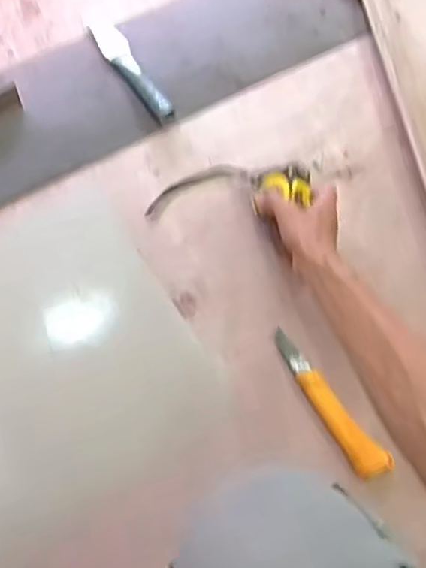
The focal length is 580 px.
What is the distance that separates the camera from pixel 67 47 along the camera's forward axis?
759mm

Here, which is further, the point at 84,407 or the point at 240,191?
the point at 240,191

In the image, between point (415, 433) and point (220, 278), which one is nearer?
point (415, 433)

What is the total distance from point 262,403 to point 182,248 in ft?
0.677

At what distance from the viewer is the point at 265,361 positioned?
27.20 inches

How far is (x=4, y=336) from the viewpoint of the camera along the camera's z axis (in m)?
0.664

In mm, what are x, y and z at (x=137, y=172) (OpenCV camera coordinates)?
(-99, -146, 736)

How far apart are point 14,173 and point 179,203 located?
0.706 ft

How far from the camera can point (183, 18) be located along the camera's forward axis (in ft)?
2.559

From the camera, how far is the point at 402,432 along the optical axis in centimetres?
48.1

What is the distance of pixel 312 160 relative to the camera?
78.3 centimetres

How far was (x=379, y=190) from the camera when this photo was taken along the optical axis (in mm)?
772

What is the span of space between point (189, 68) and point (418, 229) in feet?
1.191

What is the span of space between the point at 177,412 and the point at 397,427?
27.0 centimetres

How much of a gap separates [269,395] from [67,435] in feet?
0.768

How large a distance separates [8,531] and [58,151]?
44.8 centimetres

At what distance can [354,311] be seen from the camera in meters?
0.554

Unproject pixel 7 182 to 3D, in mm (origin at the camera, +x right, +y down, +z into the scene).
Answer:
(-262, -130, 709)

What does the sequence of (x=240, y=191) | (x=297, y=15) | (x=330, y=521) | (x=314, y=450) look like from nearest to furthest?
(x=330, y=521)
(x=314, y=450)
(x=240, y=191)
(x=297, y=15)

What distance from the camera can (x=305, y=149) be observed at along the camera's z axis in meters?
0.785

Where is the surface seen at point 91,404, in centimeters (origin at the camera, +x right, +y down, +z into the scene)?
(-14.2, 13.7, 67.0)

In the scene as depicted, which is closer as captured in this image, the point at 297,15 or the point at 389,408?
the point at 389,408

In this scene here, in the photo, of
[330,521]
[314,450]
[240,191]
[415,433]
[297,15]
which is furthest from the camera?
[297,15]
